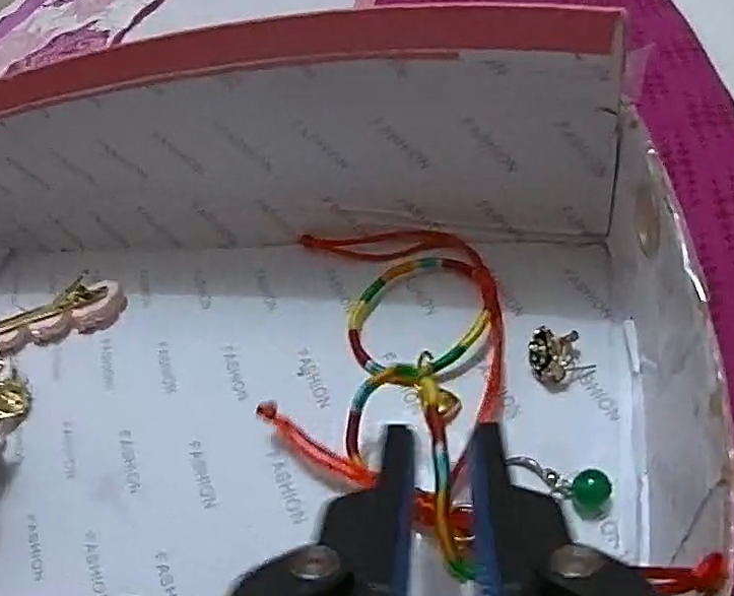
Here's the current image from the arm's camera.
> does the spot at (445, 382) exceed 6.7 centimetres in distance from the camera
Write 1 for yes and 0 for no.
1
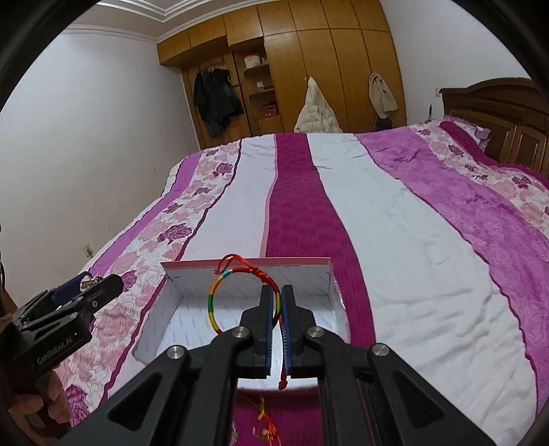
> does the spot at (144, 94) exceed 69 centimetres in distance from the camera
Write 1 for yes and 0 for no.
1
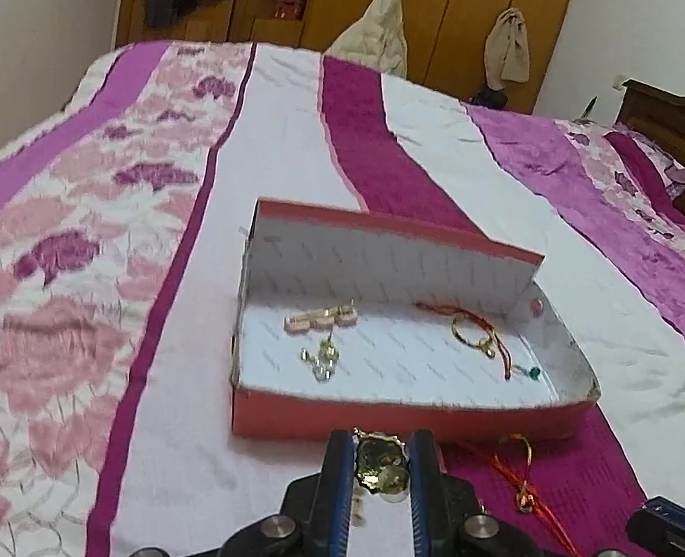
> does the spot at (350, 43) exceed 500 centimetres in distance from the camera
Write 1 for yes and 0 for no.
0
